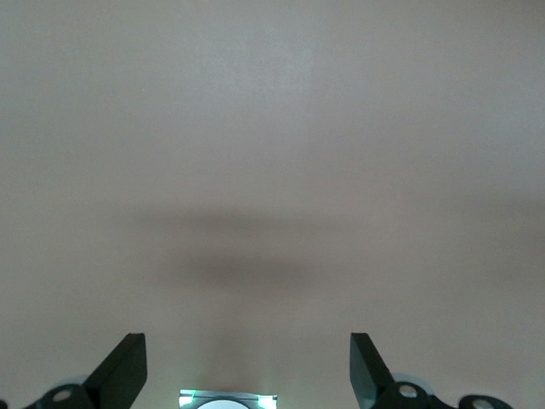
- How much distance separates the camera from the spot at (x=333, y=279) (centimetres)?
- approx. 63.5 cm
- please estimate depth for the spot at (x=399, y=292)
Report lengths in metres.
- approx. 0.647 m
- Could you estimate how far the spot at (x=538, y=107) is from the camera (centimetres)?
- approx. 58.1 cm
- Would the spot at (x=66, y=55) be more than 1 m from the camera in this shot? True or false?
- false
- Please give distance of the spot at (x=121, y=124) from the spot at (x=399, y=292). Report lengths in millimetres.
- approx. 573 mm
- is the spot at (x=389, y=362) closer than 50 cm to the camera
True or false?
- false
